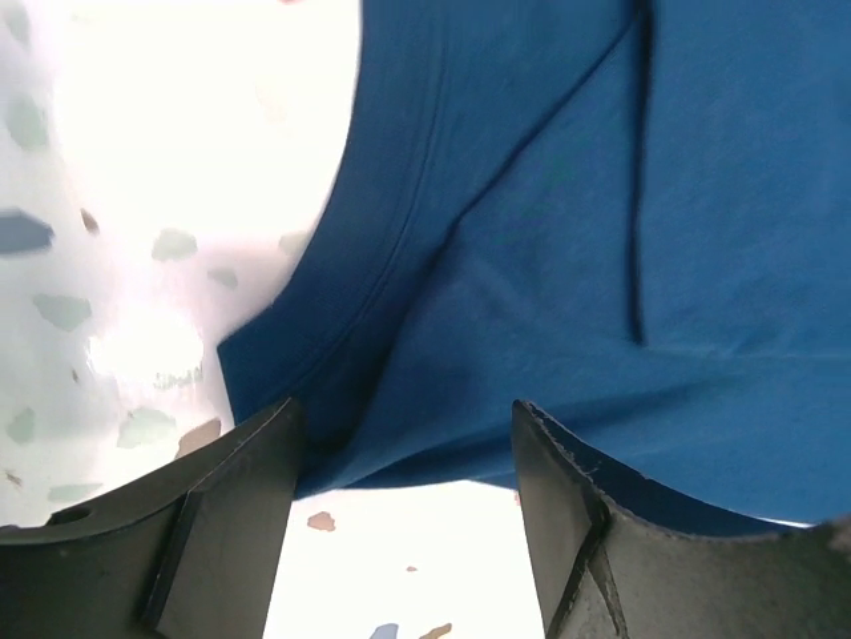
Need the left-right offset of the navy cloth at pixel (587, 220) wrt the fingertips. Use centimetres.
right 5.7 centimetres
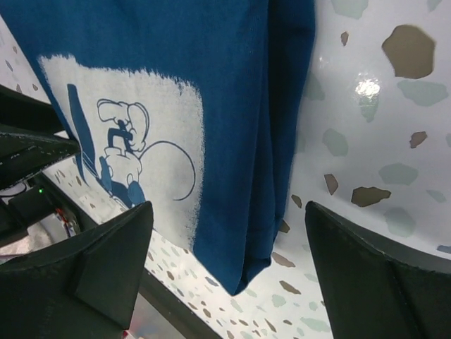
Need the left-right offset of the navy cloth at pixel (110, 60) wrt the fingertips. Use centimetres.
left 7.3 centimetres
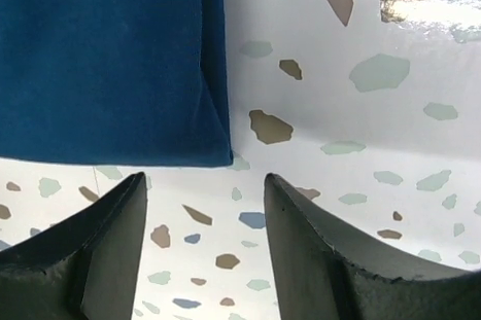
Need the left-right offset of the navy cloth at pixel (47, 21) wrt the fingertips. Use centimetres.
left 5.7 centimetres
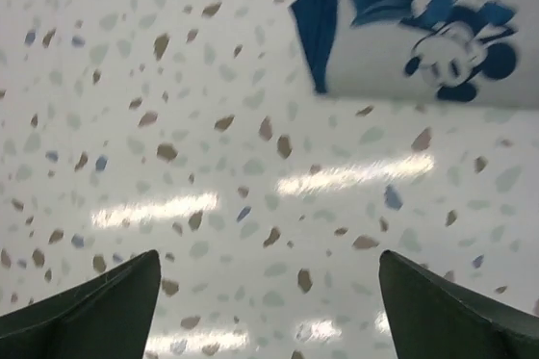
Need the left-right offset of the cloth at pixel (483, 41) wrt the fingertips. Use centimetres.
right 16.5 centimetres
